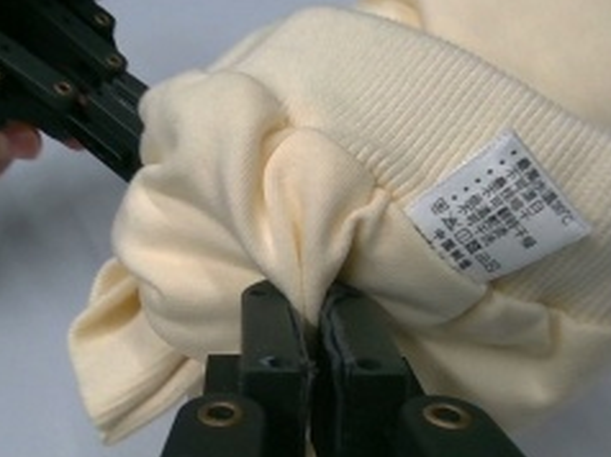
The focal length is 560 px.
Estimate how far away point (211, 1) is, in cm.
42.2
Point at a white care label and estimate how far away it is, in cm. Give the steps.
Location: (499, 209)
Endpoints: (457, 169), (529, 262)
Apparent span = sqrt((529 - 457)^2 + (262 - 169)^2) = 118 px
Physical span ≈ 1.8 cm
Distance from the camera = focal length * physical span / apparent span = 560 * 1.8 / 118 = 8.5 cm
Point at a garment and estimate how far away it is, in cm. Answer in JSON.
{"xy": [417, 139], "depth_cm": 8.3}
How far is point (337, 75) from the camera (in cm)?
8.9
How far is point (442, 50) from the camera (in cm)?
8.3
